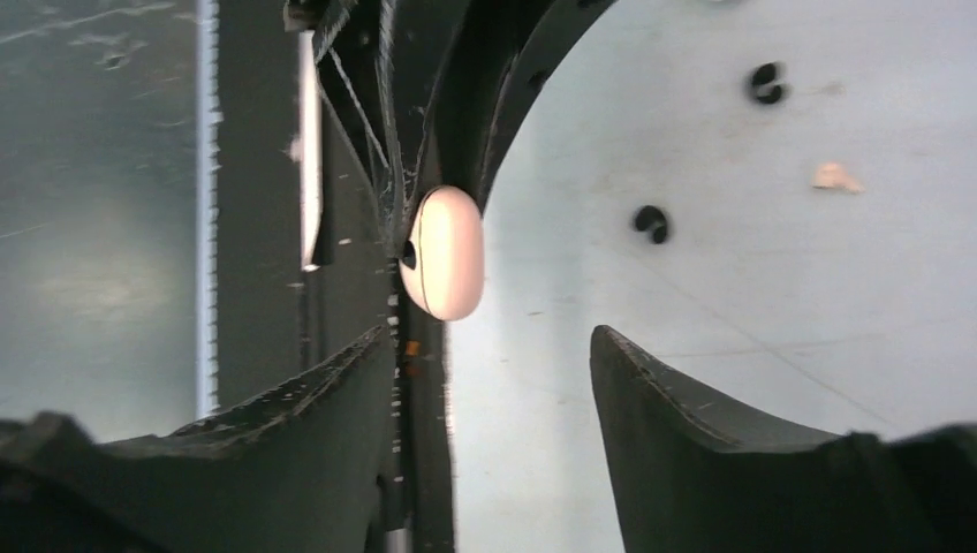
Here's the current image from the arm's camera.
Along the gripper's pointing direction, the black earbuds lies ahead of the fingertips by 147 millimeters.
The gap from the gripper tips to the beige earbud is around 295 millimeters.
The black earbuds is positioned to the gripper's right.
